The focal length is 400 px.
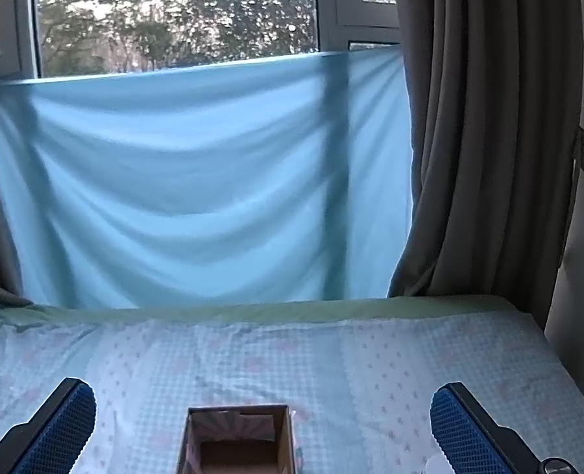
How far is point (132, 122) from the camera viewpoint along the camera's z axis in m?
1.037

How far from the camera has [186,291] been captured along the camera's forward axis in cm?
120.6

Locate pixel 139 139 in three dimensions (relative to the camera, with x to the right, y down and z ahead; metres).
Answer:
(-0.427, -0.288, 1.049)

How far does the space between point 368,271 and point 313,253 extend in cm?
18.6

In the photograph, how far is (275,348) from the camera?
90.4 cm

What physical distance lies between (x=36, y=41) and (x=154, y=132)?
562 mm

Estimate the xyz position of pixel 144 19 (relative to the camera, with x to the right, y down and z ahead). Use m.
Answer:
(-0.415, -0.656, 0.988)

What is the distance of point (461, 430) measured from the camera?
0.093 m

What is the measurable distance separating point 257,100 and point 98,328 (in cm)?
76.6

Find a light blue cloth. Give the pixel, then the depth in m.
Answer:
(200, 179), 1.097 m

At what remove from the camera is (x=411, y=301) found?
3.438ft

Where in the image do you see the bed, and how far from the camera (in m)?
(148,367), 0.846 m

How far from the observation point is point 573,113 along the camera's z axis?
825 millimetres

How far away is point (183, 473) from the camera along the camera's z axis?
50.5 cm

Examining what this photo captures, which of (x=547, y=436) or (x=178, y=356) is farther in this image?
(x=178, y=356)

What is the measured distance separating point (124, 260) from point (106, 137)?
38.8 centimetres

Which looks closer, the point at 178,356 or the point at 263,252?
the point at 178,356

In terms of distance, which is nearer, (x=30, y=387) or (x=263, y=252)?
(x=30, y=387)

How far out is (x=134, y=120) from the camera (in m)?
1.035
